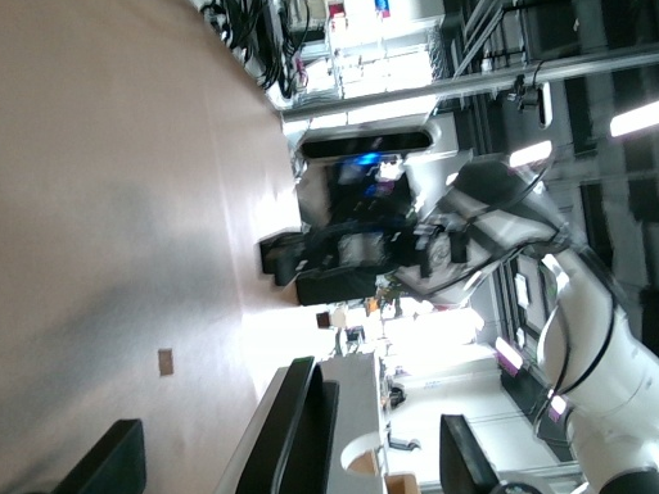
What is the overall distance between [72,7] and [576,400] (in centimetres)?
67.3

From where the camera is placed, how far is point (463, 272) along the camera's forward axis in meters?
0.506

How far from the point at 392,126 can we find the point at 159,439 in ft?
1.132

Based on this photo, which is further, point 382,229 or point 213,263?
point 213,263

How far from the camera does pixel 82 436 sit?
0.320 metres

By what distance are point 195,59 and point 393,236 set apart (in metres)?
0.436

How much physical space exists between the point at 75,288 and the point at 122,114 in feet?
0.612

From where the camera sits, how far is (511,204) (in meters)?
0.516

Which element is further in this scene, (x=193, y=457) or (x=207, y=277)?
(x=207, y=277)

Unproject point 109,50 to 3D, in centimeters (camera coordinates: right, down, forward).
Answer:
(-19.9, -17.8, 44.3)

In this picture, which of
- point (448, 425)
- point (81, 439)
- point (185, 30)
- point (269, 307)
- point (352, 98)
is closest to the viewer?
point (448, 425)

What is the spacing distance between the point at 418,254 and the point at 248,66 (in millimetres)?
785

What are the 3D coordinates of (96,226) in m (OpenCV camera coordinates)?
(-0.178, -0.016, 0.377)

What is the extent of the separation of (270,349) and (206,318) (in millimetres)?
309

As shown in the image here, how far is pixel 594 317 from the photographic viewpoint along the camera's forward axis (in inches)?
22.66

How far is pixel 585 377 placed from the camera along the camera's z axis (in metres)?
0.584

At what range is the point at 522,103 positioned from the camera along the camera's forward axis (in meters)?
1.453

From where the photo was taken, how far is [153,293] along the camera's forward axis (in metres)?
0.454

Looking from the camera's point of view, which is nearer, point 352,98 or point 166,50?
point 166,50

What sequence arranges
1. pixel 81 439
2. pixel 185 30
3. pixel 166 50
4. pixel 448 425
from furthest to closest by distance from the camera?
pixel 185 30 → pixel 166 50 → pixel 81 439 → pixel 448 425

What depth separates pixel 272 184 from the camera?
118.2cm

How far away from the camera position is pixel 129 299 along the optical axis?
409 mm

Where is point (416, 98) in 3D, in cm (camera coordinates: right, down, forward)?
(25.5, -43.6, 144.8)
